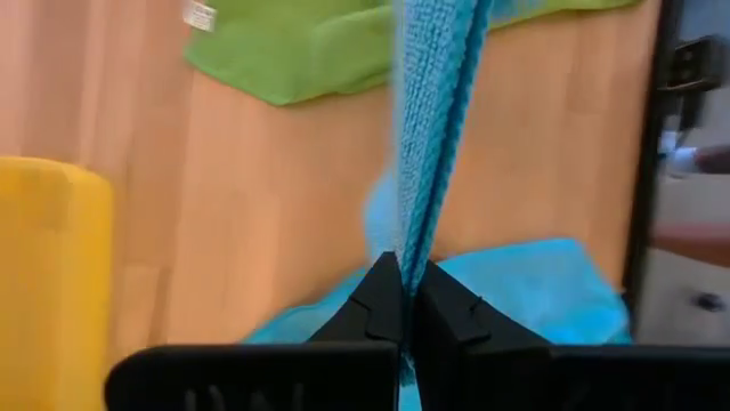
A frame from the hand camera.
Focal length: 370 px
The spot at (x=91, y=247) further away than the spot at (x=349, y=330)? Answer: Yep
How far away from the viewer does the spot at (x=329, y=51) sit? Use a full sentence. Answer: The image puts the spot at (x=329, y=51) at a depth of 33.8 centimeters.
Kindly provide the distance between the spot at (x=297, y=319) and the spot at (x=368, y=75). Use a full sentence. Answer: The 3D distance between the spot at (x=297, y=319) and the spot at (x=368, y=75) comes to 24.9 centimeters.
